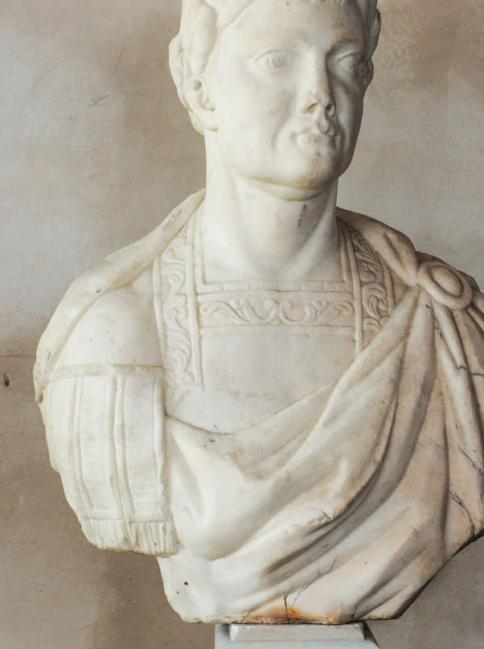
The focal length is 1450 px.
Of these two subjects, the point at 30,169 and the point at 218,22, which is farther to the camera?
the point at 30,169

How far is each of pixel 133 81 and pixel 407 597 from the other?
4.94 feet

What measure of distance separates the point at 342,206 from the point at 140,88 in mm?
552

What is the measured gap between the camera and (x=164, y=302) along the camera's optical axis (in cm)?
253

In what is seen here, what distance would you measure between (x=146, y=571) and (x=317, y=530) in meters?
1.11

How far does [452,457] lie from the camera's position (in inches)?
99.7

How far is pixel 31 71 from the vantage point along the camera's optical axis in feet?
11.1

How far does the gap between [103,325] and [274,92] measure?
1.61ft

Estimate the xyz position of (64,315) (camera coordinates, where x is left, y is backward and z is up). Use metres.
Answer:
(0.31, -2.59, 0.02)

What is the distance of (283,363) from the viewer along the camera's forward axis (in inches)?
97.6

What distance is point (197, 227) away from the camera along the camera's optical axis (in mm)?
2620

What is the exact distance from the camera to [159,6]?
3407mm

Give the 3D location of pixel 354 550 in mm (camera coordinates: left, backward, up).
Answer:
(-193, -2472, -388)

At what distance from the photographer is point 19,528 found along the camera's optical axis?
3.42 meters

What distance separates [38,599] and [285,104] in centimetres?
153

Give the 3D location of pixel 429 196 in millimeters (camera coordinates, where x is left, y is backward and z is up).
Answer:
(-451, -3482, 307)

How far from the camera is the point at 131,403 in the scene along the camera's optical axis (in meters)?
2.43

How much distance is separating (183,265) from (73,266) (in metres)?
0.89

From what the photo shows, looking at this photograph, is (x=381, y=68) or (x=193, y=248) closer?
(x=193, y=248)

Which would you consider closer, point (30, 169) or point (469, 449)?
point (469, 449)

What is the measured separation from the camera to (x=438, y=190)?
3.48 metres
